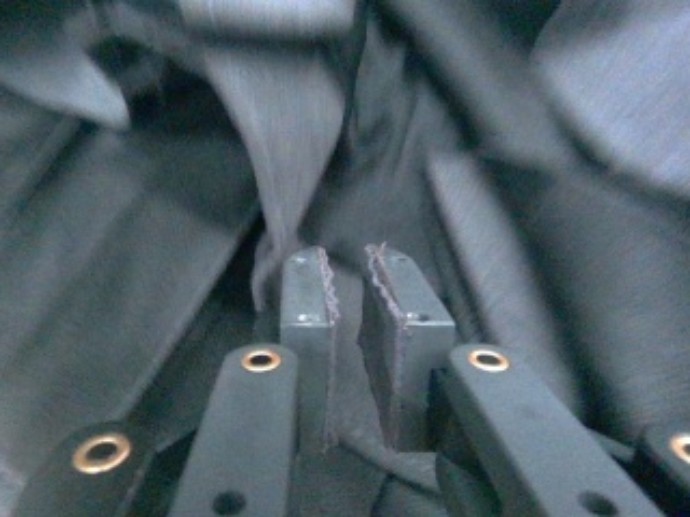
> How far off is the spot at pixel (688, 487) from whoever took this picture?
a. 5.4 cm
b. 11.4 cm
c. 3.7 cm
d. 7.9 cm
a.
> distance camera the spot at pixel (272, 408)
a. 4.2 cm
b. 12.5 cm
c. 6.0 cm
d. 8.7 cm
c.
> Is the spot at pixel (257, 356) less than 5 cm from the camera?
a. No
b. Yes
a.
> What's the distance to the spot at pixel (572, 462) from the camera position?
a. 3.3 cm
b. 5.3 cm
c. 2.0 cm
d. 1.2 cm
b.
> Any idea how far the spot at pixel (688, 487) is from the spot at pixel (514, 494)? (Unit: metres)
0.020 m
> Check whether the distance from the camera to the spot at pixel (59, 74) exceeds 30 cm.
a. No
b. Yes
a.
